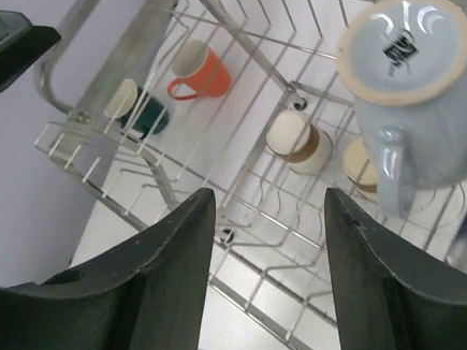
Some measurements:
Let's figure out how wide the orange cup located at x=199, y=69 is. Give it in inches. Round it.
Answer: 4in
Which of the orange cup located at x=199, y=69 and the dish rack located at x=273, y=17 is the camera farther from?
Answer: the dish rack
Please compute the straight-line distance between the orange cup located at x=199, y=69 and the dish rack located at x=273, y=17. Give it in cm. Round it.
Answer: 21cm
